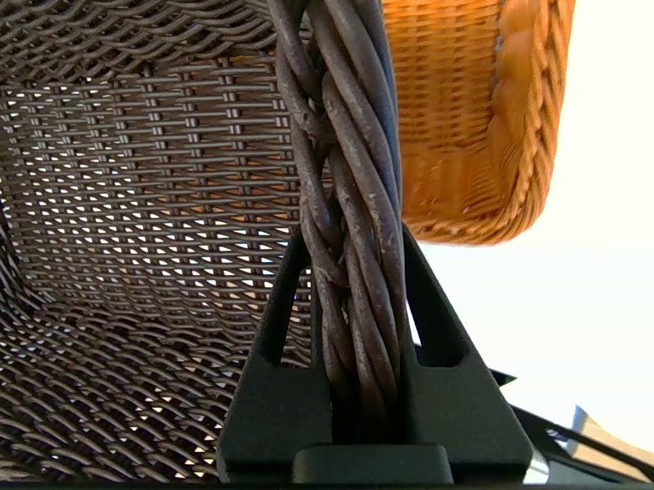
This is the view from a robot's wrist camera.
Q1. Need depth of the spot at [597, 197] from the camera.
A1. Approx. 14.7 in.

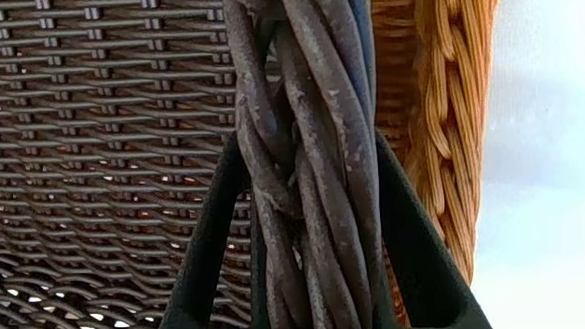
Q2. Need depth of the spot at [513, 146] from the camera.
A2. Approx. 12.5 in.

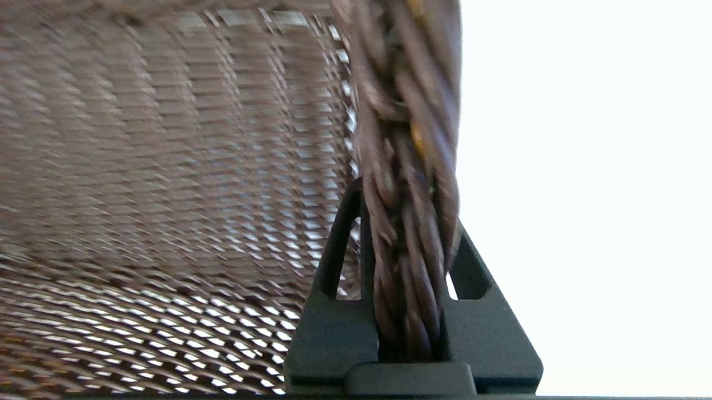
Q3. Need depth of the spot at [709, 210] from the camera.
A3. Approx. 10.7 in.

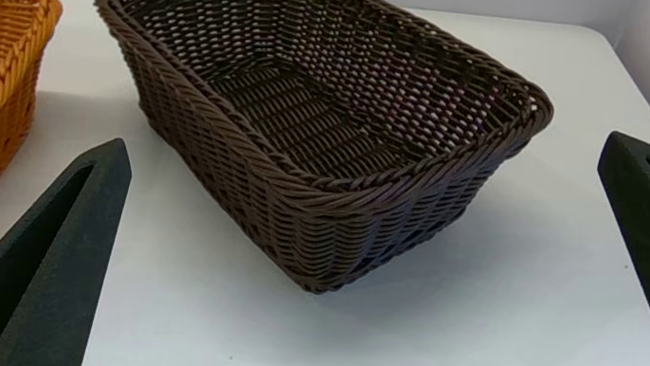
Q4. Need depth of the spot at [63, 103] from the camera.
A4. Approx. 20.1 in.

